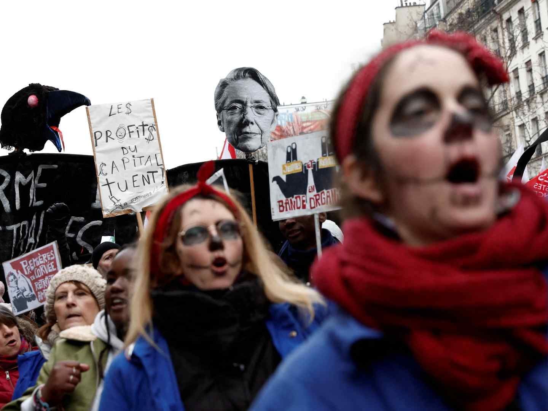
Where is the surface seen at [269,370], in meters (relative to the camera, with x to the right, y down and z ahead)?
(-0.01, 0.55, 2.68)

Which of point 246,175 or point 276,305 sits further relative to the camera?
point 246,175

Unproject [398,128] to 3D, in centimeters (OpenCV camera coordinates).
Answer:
(21, -13, 136)

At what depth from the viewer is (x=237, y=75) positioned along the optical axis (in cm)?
1101

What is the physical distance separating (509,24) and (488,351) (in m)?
46.2

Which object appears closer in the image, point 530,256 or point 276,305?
point 530,256

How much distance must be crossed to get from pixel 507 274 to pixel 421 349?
173 mm

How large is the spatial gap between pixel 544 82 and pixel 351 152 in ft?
137

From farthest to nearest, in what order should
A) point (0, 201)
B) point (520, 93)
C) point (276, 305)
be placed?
point (520, 93) → point (0, 201) → point (276, 305)

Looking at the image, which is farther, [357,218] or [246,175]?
[246,175]

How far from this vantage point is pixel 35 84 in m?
9.04

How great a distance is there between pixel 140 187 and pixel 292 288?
5.62 metres

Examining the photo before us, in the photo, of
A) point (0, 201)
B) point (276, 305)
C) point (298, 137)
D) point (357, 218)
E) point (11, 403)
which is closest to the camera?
point (357, 218)

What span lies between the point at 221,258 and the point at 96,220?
19.6 feet

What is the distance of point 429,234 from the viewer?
4.49ft

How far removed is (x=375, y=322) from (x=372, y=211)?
0.83ft

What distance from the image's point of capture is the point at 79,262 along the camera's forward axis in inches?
325

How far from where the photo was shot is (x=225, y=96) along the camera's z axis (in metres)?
11.2

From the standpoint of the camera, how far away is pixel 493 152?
1.36 m

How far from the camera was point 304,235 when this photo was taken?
659cm

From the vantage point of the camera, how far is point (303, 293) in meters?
2.86

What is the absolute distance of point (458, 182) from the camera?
133 centimetres

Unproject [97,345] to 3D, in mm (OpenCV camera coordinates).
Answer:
(-833, 661, 3829)
